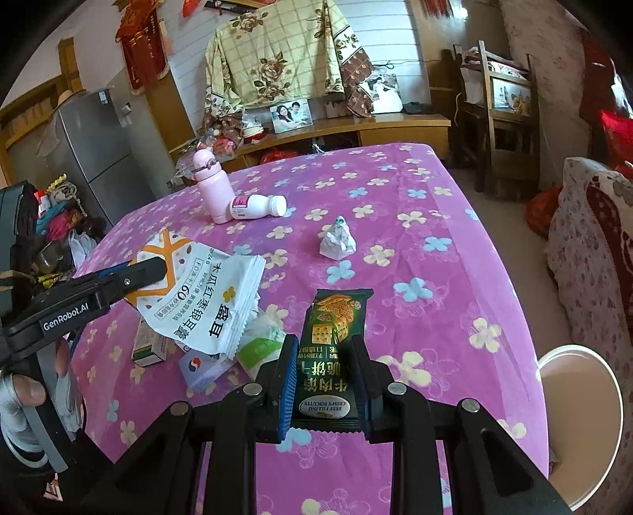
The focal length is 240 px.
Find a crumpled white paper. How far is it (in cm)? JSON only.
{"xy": [336, 241], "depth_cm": 31.6}
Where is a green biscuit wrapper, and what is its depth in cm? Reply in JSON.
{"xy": [336, 324], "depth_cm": 11.9}
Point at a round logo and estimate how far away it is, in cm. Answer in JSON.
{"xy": [194, 364], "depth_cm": 23.6}
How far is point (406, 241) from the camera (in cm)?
32.4
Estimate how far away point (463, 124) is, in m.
1.119
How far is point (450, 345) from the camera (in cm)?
20.7
